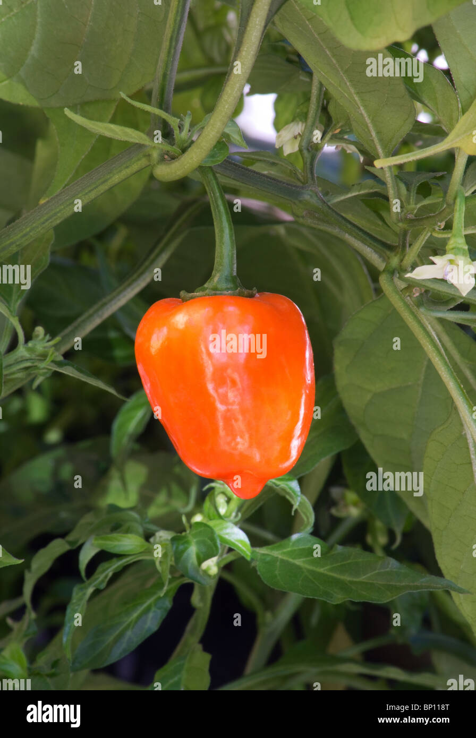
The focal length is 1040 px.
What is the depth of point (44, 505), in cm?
38.1
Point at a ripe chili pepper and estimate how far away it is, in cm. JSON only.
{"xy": [229, 384], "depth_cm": 22.8}
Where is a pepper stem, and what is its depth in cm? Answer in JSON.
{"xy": [221, 246], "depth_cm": 23.2}
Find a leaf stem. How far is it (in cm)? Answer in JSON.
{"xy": [131, 280], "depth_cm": 28.5}
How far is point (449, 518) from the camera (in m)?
0.253
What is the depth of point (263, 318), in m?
0.227
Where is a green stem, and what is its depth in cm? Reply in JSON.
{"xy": [309, 209], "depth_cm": 24.0}
